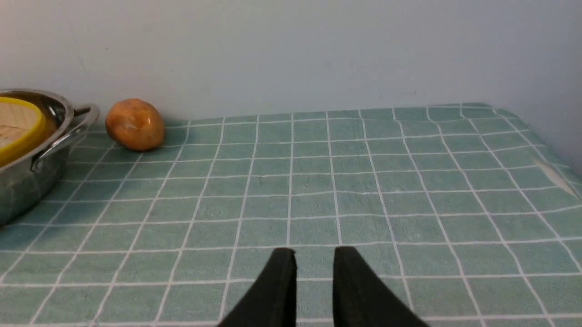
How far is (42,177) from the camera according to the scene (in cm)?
41.9

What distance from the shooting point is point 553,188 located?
0.41m

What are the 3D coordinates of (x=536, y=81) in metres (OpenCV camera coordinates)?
(0.320, -0.121, 0.561)

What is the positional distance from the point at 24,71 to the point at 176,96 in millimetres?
200

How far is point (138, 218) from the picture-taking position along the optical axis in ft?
1.34

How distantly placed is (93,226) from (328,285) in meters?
0.24

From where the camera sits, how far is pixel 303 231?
1.239 ft

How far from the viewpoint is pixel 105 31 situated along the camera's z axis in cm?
52.1

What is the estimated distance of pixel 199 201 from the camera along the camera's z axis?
428 millimetres

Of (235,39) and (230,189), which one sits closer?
(230,189)

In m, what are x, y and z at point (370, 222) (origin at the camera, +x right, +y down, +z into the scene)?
(0.066, 0.048, 0.383)

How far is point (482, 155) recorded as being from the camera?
1.562 feet

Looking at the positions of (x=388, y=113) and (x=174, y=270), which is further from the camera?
(x=388, y=113)

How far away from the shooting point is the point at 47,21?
0.51 m

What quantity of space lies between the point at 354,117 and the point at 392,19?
0.13 meters

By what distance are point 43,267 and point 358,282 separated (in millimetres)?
358

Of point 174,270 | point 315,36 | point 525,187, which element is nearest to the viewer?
point 174,270

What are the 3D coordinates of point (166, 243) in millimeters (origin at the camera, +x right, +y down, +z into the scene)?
(-121, 66, 375)

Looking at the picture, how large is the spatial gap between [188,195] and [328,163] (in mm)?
160

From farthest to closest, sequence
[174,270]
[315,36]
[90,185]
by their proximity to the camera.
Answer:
[315,36] > [90,185] > [174,270]

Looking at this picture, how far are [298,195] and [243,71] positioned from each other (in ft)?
0.70

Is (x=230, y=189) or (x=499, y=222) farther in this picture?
(x=230, y=189)

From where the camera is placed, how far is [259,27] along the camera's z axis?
518 mm
